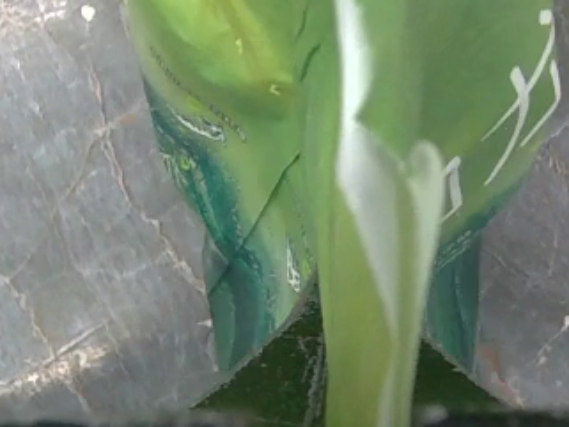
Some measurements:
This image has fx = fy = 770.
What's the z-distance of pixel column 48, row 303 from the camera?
362 millimetres.
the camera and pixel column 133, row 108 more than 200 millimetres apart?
Yes.
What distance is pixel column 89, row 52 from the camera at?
369 millimetres.
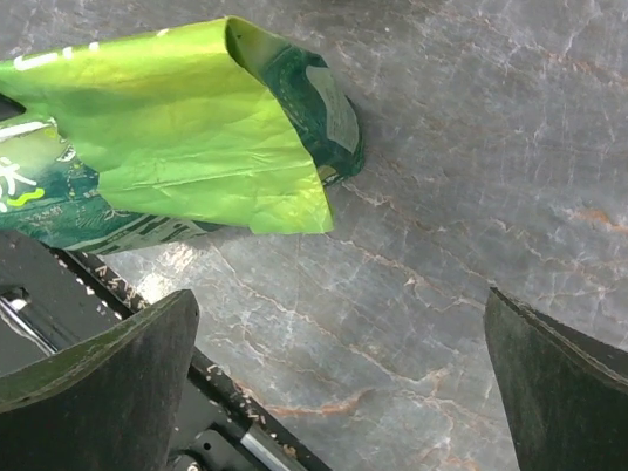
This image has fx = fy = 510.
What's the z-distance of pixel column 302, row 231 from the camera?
244 millimetres.
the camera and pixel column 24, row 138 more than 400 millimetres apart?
No.
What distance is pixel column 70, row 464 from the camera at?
84 millimetres.
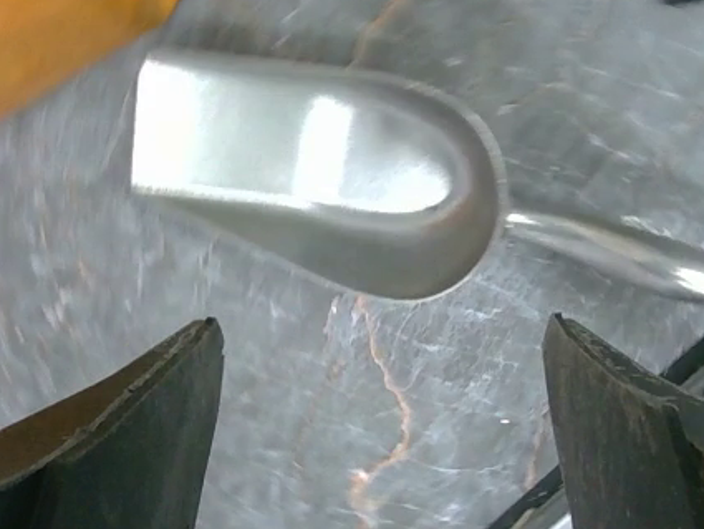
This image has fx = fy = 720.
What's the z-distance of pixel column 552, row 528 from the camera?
339 millimetres.
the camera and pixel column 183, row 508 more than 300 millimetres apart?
No.
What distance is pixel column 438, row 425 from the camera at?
330 millimetres.
